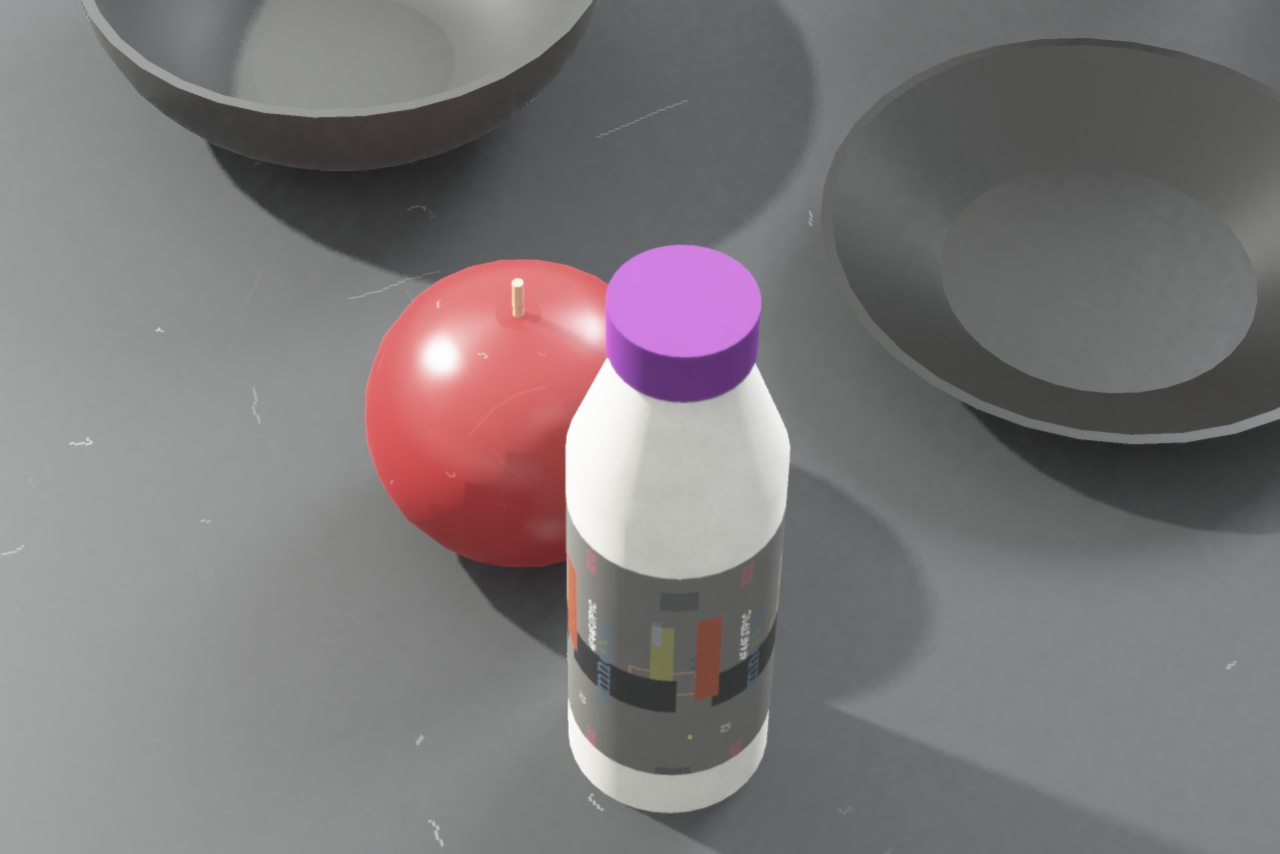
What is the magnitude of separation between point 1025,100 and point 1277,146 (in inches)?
2.71

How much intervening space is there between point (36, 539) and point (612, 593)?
17.5 centimetres

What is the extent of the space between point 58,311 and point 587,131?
0.154 m

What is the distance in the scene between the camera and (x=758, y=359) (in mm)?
728

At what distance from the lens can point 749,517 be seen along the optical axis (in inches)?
22.26

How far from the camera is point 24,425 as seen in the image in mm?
710

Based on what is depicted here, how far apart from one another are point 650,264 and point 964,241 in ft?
0.721

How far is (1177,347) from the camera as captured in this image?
72.8 cm

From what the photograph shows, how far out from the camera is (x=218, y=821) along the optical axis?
0.633m

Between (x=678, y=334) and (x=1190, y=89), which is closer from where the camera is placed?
(x=678, y=334)

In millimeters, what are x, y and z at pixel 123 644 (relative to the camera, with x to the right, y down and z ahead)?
(-122, 51, 665)

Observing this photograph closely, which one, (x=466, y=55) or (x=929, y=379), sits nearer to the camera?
(x=929, y=379)

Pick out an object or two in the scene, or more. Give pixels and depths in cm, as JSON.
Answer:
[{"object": "plate", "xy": [1071, 237], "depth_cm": 75.4}]

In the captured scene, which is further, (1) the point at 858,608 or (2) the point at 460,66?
(2) the point at 460,66

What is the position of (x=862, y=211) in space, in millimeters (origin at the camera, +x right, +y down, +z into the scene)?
(58, -57, 741)

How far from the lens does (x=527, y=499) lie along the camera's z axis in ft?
2.097

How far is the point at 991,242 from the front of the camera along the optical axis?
75.2cm

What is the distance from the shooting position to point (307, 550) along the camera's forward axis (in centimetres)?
68.5
